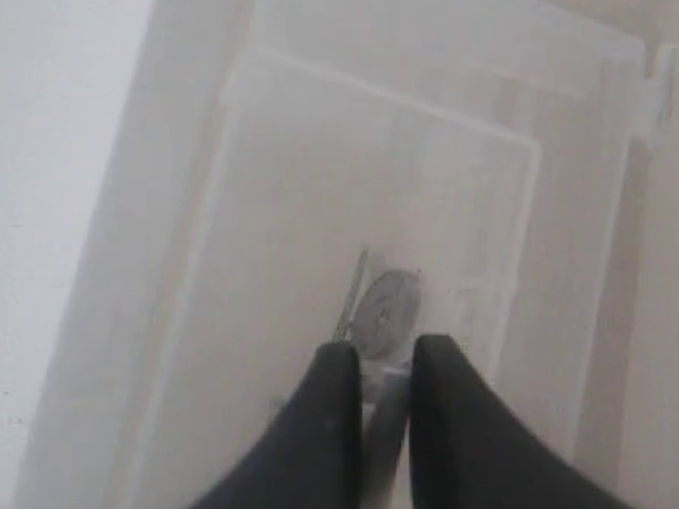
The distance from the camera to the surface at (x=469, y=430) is 8.4 centimetres.
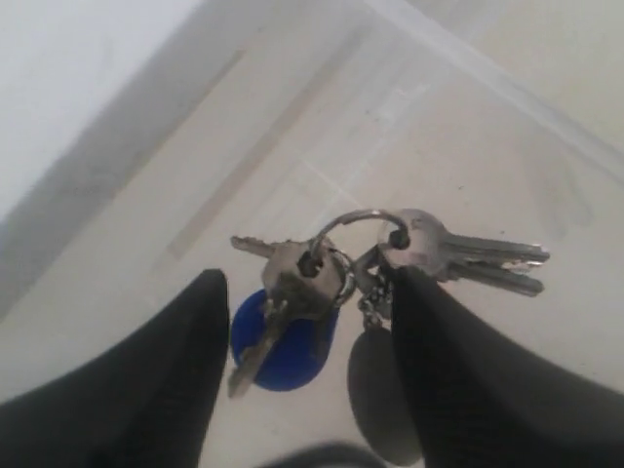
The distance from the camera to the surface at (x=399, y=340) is 11.4 centimetres.
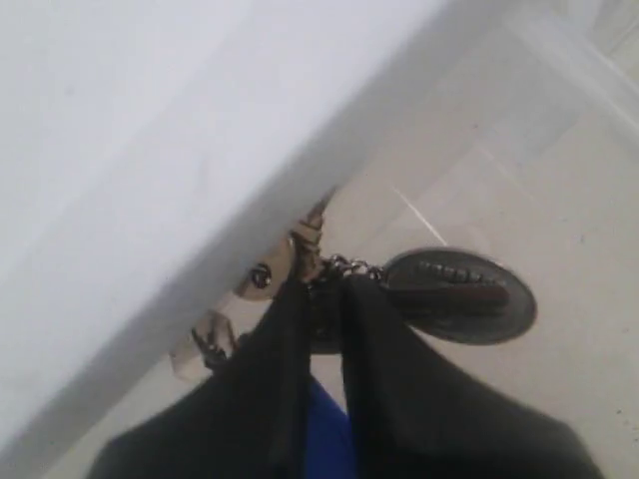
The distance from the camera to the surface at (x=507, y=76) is 28.7 centimetres.
